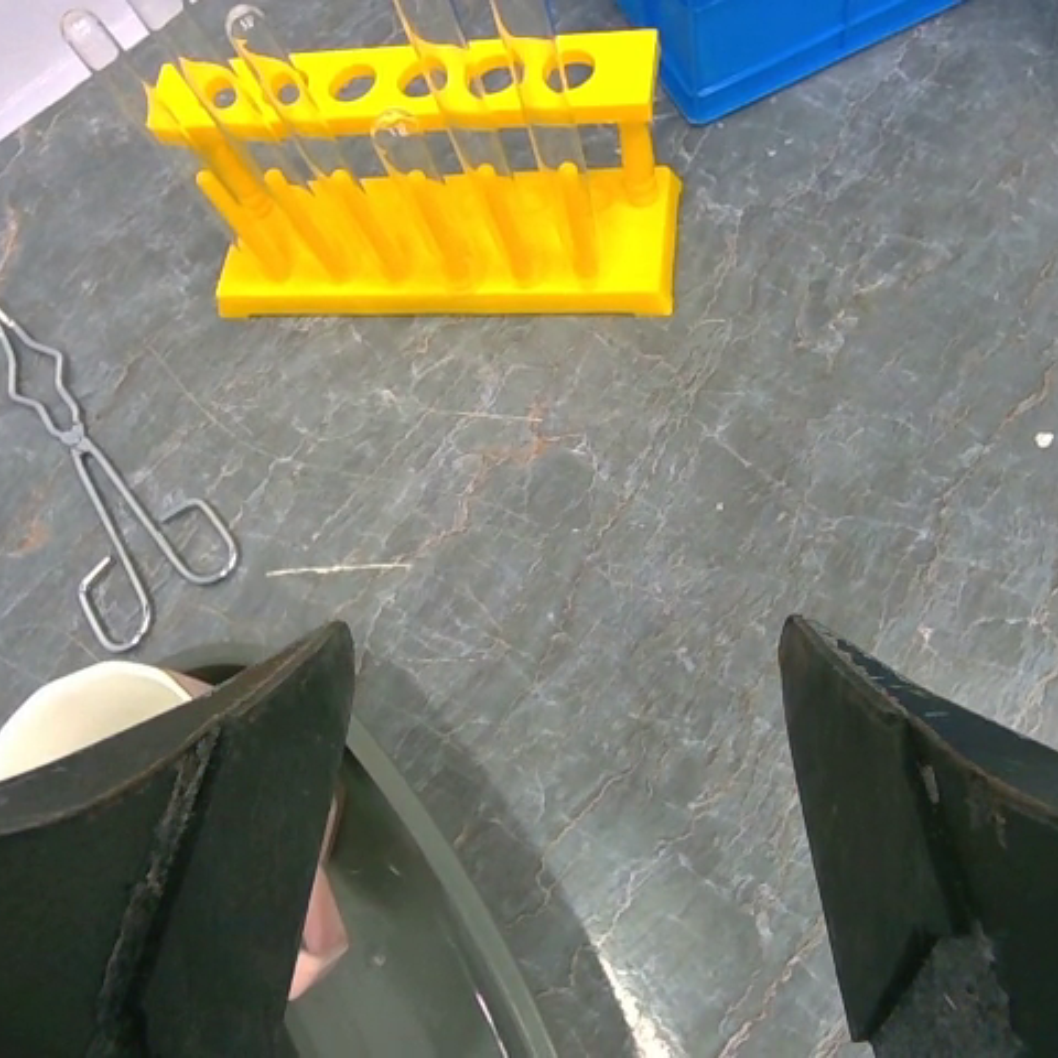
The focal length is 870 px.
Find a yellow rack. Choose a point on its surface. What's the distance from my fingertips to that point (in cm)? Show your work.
Where the fingertips would meet: at (567, 640), depth: about 14.9 cm
Yellow rack: at (340, 243), depth: about 42.7 cm
Forward = object depth - fingertip depth = 42.7 - 14.9 = 27.8 cm
Right of the fingertips: about -11.5 cm
Down from the fingertips: about -16.1 cm
Straight-line distance = sqrt(forward^2 + right^2 + down^2) = sqrt(27.8^2 + (-11.5)^2 + (-16.1)^2) = 34.1 cm
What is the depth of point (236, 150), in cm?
38.5
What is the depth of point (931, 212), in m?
0.403
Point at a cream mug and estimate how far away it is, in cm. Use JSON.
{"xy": [102, 699], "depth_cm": 26.6}
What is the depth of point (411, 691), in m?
0.366
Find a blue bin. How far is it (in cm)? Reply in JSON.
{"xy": [732, 54], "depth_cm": 41.2}
